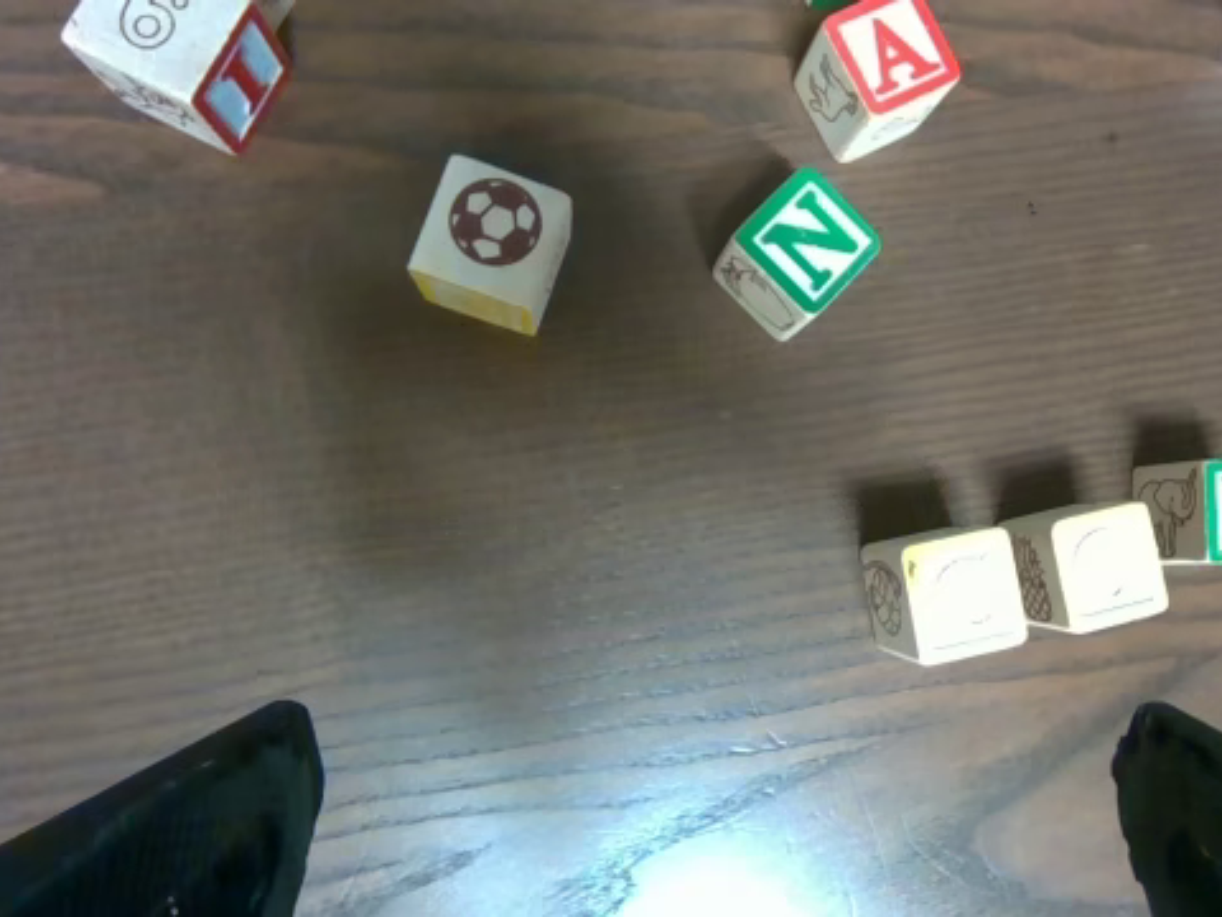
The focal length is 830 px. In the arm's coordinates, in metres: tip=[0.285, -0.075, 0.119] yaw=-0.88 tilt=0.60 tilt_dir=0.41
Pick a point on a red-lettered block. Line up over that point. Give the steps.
Red-lettered block: pixel (187, 54)
Where the gripper would land: (615, 642)
Error right in the picture ≈ -0.104 m
Error up in the picture ≈ 0.134 m
Picture right, in the arm's axes = (cos(yaw), sin(yaw)) = (cos(-0.88), sin(-0.88)) = (0.637, -0.771)
Picture up, in the arm's axes = (-sin(yaw), cos(yaw)) = (0.771, 0.637)
Move = error right × picture right + error up × picture up = -0.104 × (0.637, -0.771) + 0.134 × (0.771, 0.637) = (0.037, 0.166) m
Goal = tip + move = (0.285, -0.075) + (0.037, 0.166) = (0.322, 0.091) m
Length of the move = √(0.037² + 0.166²) = 0.170 m
Lined up before the move (within 0.02 m)? 0.170 ≥ 0.02, so no
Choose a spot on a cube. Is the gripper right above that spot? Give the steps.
Cube: pixel (803, 245)
Where the gripper would land: (615, 642)
Error right in the picture ≈ 0.042 m
Error up in the picture ≈ 0.101 m
Picture right, in the arm's axes = (cos(yaw), sin(yaw)) = (cos(-0.88), sin(-0.88)) = (0.637, -0.771)
Picture up, in the arm's axes = (-sin(yaw), cos(yaw)) = (0.771, 0.637)
Move = error right × picture right + error up × picture up = 0.042 × (0.637, -0.771) + 0.101 × (0.771, 0.637) = (0.105, 0.032) m
Goal = tip + move = (0.285, -0.075) + (0.105, 0.032) = (0.390, -0.043) m
Length of the move = √(0.105² + 0.032²) = 0.110 m
Lined up (within 0.02 m)? 0.110 ≥ 0.02, so no
